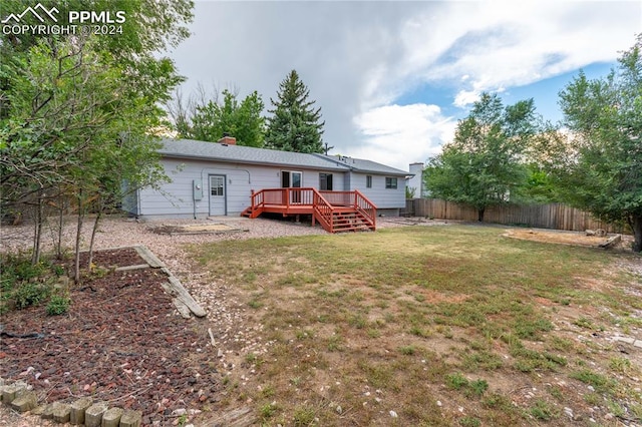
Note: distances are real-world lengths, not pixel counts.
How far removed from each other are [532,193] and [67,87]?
63.5 feet

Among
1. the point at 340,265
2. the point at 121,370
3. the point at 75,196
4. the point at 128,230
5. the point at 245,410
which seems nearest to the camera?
the point at 245,410

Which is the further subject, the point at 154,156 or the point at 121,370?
the point at 154,156

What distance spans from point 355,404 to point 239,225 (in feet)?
29.6

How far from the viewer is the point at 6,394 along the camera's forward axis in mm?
1910

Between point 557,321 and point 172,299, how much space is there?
4721mm

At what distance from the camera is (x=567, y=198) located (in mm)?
8742

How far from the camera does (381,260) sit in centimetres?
599

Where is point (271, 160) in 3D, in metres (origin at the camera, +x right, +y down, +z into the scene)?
(-2.48, -2.63, 13.95)

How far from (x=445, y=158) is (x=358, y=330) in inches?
633

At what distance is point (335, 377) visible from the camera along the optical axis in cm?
224

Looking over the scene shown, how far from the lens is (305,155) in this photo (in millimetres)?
17766

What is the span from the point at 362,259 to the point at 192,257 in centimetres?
355

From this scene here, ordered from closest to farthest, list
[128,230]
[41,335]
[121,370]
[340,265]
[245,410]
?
[245,410], [121,370], [41,335], [340,265], [128,230]

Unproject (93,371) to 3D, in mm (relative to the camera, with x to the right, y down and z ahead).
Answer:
(-1817, 1263, 2236)

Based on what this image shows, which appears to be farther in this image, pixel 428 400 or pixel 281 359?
pixel 281 359

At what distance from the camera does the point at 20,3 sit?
788cm

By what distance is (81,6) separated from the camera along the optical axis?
939cm

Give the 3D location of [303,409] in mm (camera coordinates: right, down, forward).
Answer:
(-120, 1337, 1906)

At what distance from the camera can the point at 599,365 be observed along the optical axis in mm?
2424

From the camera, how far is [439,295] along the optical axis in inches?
158

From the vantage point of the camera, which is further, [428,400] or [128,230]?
[128,230]

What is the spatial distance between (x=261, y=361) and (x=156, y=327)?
4.36 ft
